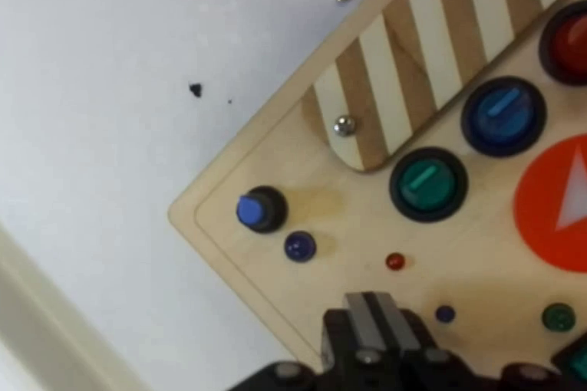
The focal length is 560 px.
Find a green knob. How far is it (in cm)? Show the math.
Location: (427, 181)
Edge pixels: (400, 194), (453, 176)
Span in the image = sqrt((453 - 400)**2 + (194 - 176)**2) = 56 px
Physical span ~ 1.6 cm
Distance from the camera = focal length * physical span / span in the image = 560 * 1.6 / 56 = 16.0 cm
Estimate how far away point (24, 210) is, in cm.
24.9
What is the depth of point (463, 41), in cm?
15.6
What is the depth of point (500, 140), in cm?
16.0
